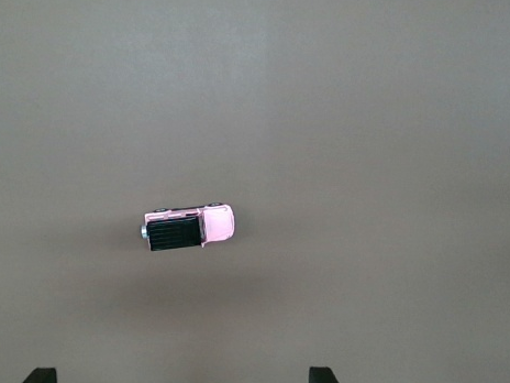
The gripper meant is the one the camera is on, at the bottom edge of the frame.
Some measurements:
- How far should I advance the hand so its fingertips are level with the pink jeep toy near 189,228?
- approximately 16.7 in
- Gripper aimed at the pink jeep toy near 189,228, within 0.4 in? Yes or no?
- no
